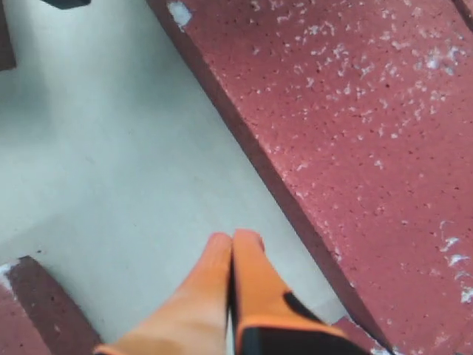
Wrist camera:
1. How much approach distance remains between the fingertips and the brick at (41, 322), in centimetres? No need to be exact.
around 2 centimetres
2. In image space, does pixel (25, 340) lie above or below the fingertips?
below
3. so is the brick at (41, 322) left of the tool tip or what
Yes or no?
yes
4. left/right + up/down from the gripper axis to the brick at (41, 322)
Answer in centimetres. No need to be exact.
8 centimetres to the left; 4 centimetres down
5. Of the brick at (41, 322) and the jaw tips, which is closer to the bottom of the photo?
the brick at (41, 322)
